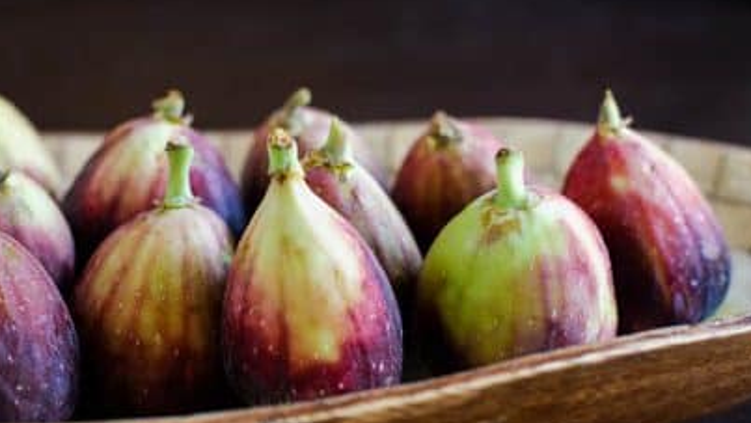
Question: Quick one: depth of the fig at column 306, row 299? Answer in cm. Round it. Number only.
Answer: 46

Question: Estimate depth: the green fig at column 515, row 276. Answer in cm. Round it. Number only.
Answer: 48

Question: Please estimate how far the surface at column 291, row 267 lies from the surface at column 640, row 269. Answer in cm. Round it. Number only.
Answer: 11

Question: Tell me the distance between the camera and the surface at column 640, row 269. Answer in cm. Round it. Number only.
Answer: 52

Question: What's the distance to the surface at column 213, row 373 from the camera position? Answer in cm. Round it. Number only.
Answer: 49

